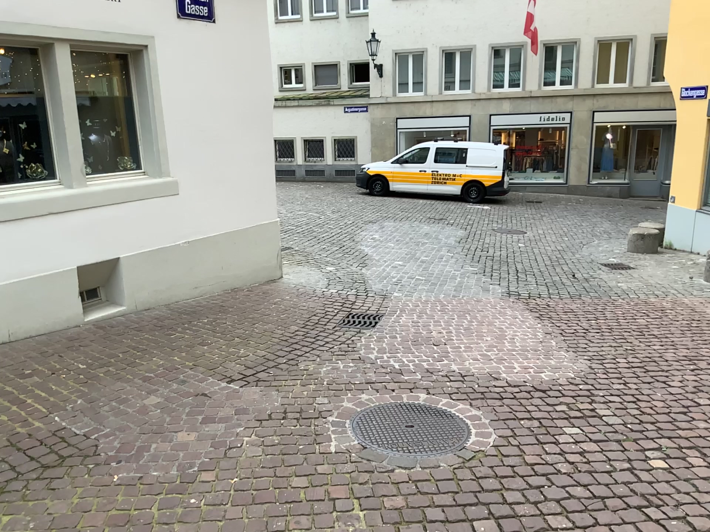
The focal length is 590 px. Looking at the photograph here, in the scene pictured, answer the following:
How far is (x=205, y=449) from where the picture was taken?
3203 millimetres

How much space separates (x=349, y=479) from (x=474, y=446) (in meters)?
0.78

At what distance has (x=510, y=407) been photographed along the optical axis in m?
3.79

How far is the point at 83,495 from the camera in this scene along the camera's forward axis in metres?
2.74

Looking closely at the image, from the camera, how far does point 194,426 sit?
346 centimetres

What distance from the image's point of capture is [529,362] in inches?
182

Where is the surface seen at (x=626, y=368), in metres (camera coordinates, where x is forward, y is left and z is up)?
(4.50, -2.12, -0.78)

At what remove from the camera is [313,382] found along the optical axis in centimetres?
416

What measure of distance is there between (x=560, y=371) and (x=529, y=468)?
1589 mm

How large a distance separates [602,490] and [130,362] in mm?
3337

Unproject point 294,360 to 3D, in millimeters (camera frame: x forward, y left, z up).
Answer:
(4590, 428, -732)

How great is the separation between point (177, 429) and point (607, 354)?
341 cm

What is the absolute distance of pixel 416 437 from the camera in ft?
11.0

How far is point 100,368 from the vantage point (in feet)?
14.3

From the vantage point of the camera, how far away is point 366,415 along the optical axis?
365 centimetres

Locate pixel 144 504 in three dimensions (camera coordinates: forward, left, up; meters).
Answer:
(2.68, 0.93, -1.08)
